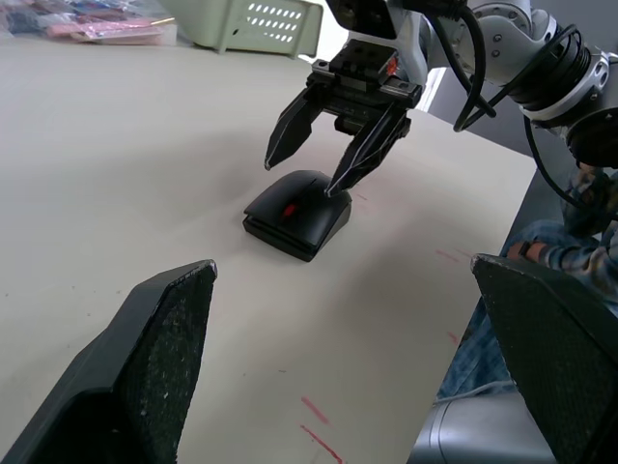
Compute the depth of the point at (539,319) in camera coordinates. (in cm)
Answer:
~7.3 centimeters
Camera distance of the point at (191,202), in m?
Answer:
~0.274 meters
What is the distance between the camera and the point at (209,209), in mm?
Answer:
~273 millimeters
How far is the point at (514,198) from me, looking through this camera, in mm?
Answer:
~487 millimeters
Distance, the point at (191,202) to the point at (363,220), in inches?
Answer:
~5.6 inches
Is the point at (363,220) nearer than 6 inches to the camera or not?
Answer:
No
